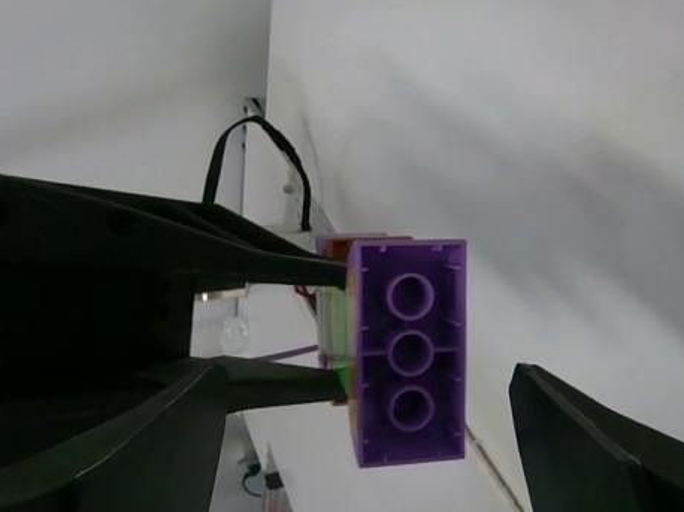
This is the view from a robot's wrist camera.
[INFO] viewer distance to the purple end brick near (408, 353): 6 in
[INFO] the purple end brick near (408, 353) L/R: right
